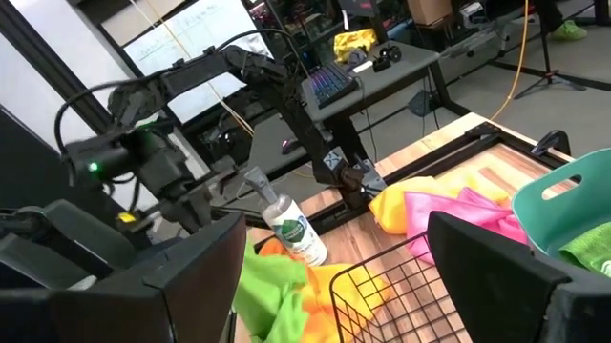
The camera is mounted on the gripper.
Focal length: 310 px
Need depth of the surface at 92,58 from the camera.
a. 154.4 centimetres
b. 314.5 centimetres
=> b
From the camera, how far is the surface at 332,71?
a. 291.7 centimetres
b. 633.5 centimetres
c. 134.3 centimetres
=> c
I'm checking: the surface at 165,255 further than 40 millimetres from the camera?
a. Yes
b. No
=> a
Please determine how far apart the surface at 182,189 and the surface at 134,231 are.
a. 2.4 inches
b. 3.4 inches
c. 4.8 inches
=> b
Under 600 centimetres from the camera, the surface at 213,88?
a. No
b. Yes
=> b
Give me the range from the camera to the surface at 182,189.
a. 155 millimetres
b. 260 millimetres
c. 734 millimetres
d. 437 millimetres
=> d
